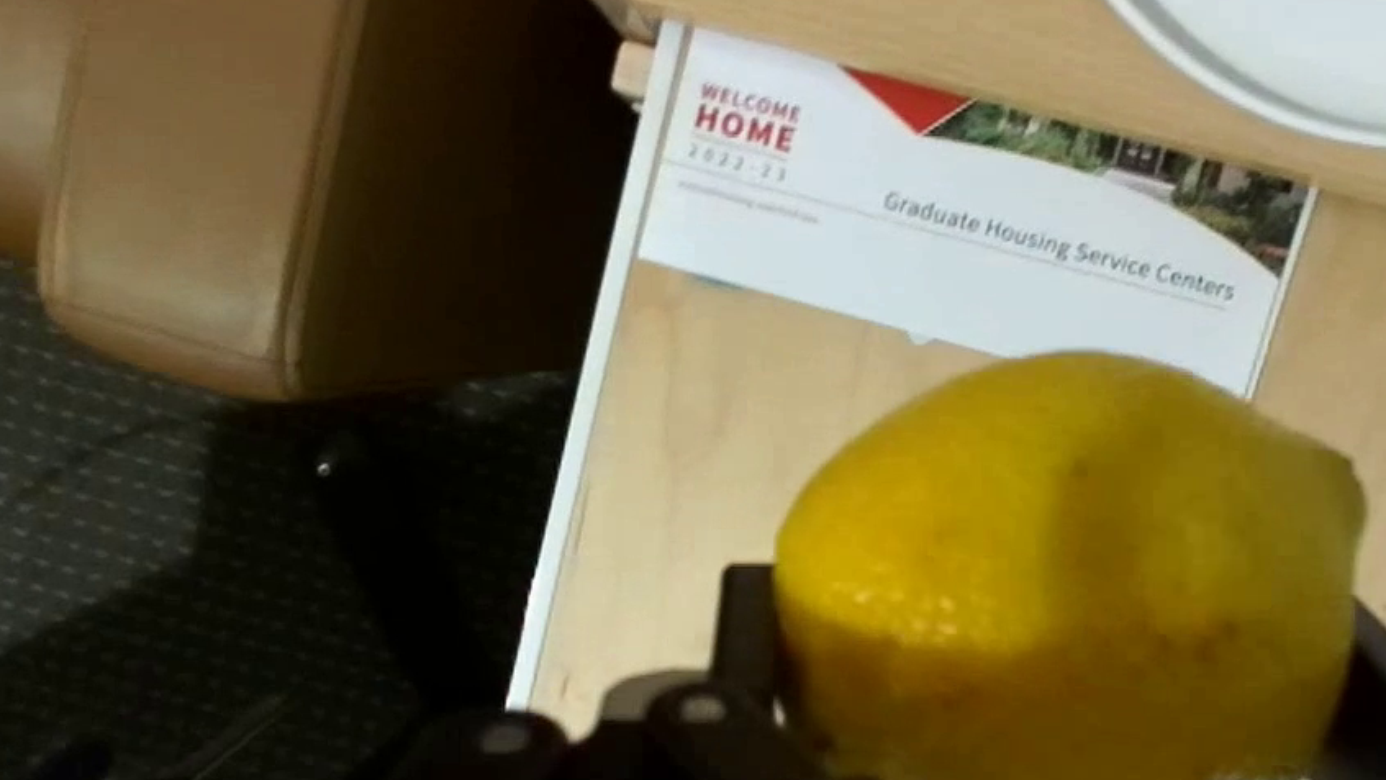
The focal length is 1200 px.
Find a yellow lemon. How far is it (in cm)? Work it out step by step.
Pixel: (1065, 557)
Opposite edges: (810, 478), (1318, 748)
Size in the image = sqrt((1318 - 810)^2 + (748 - 478)^2) = 575 px
Actual size ≈ 6.7 cm
Distance = focal length * actual size / size in the image = 1200 * 6.7 / 575 = 14.0 cm
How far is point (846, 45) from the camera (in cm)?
38.3
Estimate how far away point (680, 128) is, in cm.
42.0
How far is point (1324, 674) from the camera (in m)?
0.138
